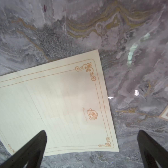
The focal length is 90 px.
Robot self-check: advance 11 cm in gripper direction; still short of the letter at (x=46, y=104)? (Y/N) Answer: N.
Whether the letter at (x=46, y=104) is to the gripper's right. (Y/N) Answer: N.
